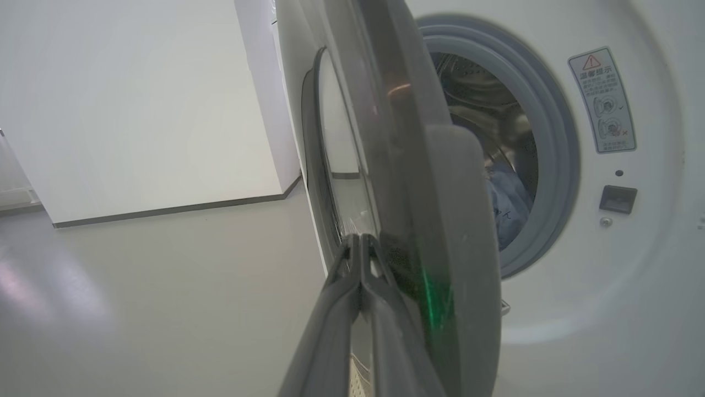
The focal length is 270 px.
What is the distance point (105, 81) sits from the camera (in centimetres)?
137.4

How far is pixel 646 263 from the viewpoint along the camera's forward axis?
217mm

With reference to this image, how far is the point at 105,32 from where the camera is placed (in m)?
1.28

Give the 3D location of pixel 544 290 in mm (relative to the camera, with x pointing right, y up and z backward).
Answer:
(219, -79, -300)

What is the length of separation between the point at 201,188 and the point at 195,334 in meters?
1.01

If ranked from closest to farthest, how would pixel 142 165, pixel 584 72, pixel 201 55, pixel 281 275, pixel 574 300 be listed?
1. pixel 584 72
2. pixel 574 300
3. pixel 281 275
4. pixel 201 55
5. pixel 142 165

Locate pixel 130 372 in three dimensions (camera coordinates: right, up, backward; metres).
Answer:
(-0.619, -0.427, -0.739)

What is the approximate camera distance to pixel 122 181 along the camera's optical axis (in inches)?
62.59

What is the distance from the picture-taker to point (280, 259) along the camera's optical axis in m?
1.18

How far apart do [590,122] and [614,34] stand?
2.48 inches

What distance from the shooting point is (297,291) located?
978mm

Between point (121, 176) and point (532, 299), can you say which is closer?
point (532, 299)

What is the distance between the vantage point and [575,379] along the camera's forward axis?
289mm

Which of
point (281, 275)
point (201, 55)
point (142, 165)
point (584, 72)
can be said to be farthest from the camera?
point (142, 165)

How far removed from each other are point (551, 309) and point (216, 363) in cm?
80.0

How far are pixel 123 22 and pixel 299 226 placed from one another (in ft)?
4.37

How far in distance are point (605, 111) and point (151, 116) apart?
1.84 metres

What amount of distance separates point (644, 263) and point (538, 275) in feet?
0.31

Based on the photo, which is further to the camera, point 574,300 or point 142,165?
point 142,165

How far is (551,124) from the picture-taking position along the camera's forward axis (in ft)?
0.78

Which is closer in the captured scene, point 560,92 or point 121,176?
point 560,92

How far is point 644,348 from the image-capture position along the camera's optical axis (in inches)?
8.94

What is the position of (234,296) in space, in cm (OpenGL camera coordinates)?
(-42.8, -27.9, -99.8)
